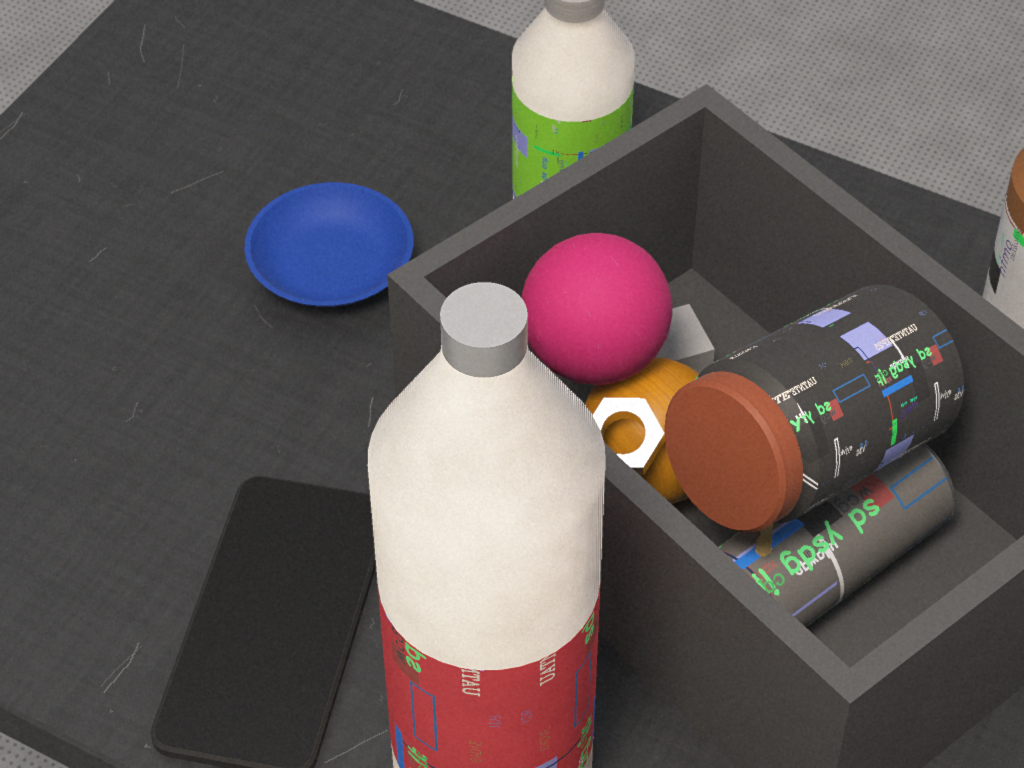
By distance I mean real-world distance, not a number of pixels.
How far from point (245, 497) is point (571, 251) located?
0.674 ft

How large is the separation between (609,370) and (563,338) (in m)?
0.03

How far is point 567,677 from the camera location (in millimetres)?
909

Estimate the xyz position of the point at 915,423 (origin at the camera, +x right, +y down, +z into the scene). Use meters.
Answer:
(0.179, 0.018, 1.022)

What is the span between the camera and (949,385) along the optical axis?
103.2cm

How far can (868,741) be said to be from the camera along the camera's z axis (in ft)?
3.14

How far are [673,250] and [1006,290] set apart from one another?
0.17 metres

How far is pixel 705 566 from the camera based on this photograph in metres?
0.95

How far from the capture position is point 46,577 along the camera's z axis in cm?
109.9

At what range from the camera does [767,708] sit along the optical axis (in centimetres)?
97.5

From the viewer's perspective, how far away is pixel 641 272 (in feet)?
3.44

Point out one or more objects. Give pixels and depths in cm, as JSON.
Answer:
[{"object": "nut", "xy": [640, 415], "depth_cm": 105.3}, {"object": "phone", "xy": [270, 628], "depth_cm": 107.0}]

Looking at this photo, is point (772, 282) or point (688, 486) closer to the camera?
point (688, 486)

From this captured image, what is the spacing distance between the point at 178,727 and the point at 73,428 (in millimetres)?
193

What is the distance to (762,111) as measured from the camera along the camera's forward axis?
2544 mm

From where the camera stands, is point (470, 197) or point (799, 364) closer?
point (799, 364)

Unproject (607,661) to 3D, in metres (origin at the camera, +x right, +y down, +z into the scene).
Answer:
(0.044, 0.129, 1.067)
